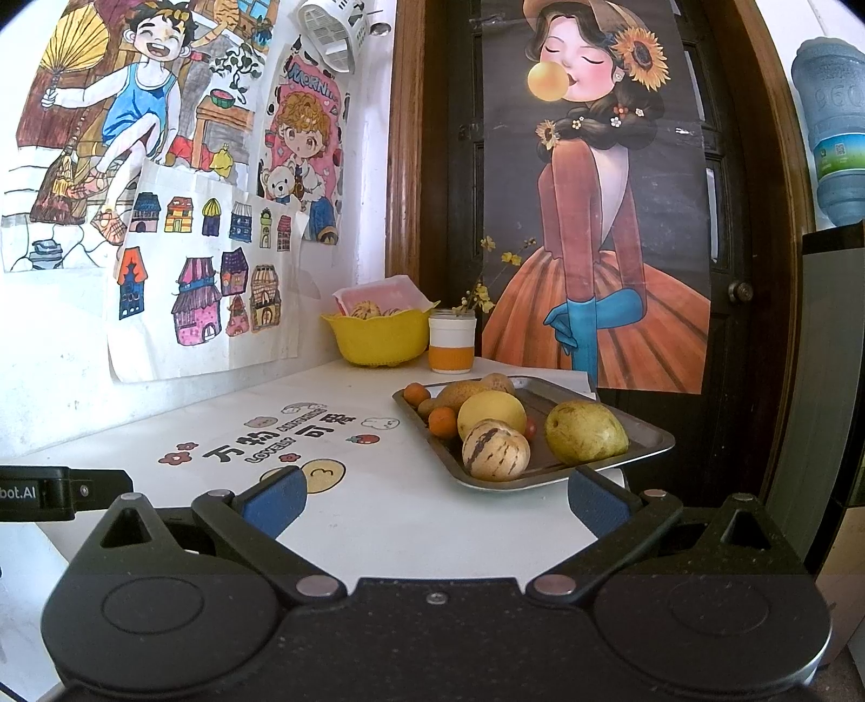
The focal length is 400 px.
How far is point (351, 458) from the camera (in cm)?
33.3
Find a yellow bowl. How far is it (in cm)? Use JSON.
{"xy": [379, 338], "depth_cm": 68.0}
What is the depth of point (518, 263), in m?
0.979
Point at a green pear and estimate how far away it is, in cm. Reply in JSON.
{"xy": [584, 432], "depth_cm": 27.9}
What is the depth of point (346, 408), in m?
0.479
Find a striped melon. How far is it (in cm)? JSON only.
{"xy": [495, 451], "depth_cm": 26.5}
